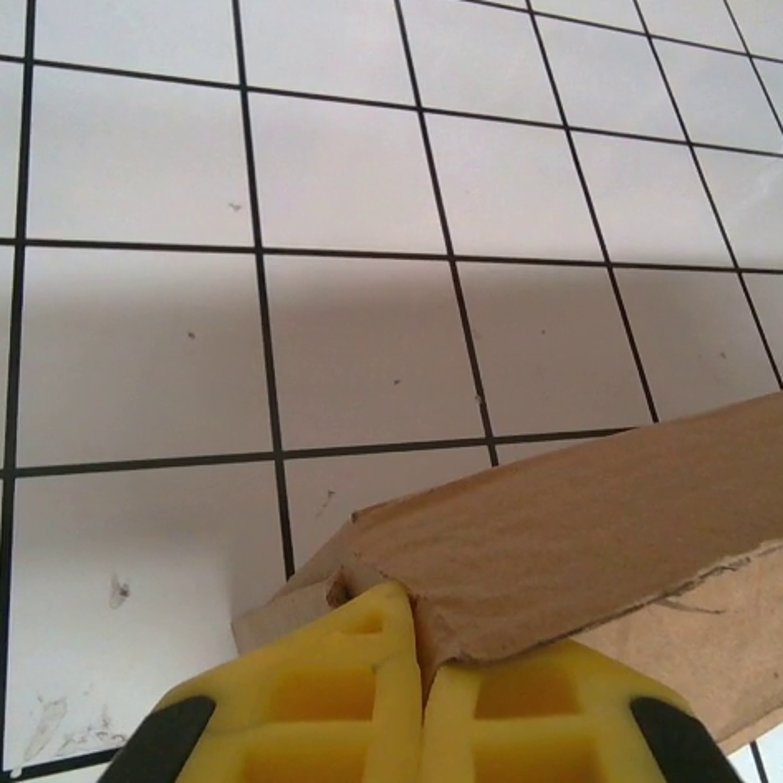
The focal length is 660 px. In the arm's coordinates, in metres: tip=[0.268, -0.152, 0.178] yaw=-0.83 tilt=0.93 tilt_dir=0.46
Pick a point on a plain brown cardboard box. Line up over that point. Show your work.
Plain brown cardboard box: pixel (740, 550)
Going straight down, the gripper lands at: (252, 658)
Gap right in the image ≈ 0.051 m
Gap up in the image ≈ 0.011 m
Image right, in the arm's axes = (cos(yaw), sin(yaw)) = (cos(-0.83), sin(-0.83)) = (0.675, -0.738)
Image up, in the arm's axes = (-sin(yaw), cos(yaw)) = (0.738, 0.675)
Move = gap right · image right + gap up · image up = 0.051 · (0.675, -0.738) + 0.011 · (0.738, 0.675) = (0.043, -0.030) m
Goal = tip + move = (0.268, -0.152) + (0.043, -0.030) = (0.311, -0.182) m
Distance to move = √(0.043² + (-0.030)²) = 0.052 m
Already lined up (within 0.02 m)? 0.052 ≥ 0.02, so no
